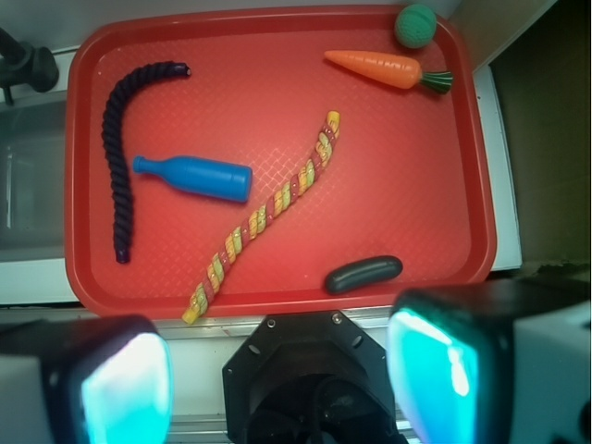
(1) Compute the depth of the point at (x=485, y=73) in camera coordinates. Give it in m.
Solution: 0.319 m
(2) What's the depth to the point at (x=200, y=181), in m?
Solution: 0.278 m
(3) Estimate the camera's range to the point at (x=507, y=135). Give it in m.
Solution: 0.314 m
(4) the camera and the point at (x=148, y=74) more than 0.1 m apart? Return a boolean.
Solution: true
